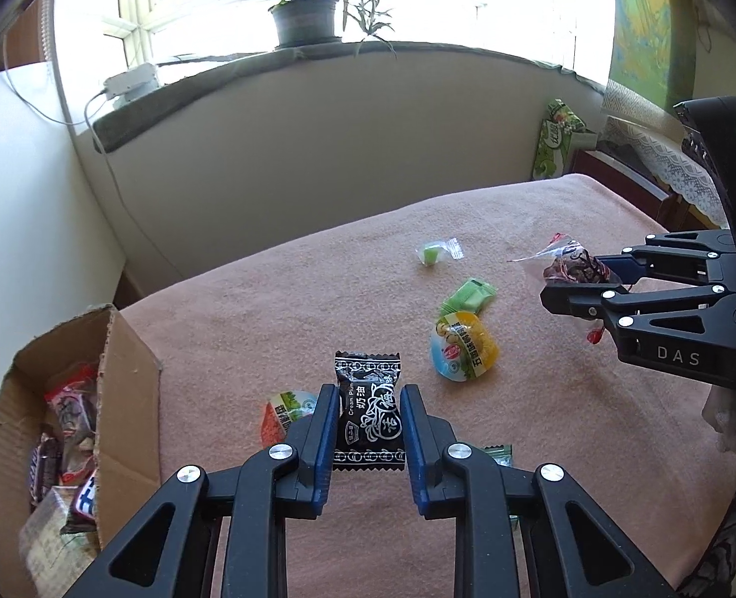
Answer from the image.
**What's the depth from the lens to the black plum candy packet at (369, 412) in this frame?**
11.1 cm

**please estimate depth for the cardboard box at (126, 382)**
13.1 cm

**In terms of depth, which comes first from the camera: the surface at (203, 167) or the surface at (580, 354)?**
the surface at (580, 354)

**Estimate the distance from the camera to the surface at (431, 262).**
23.6 cm

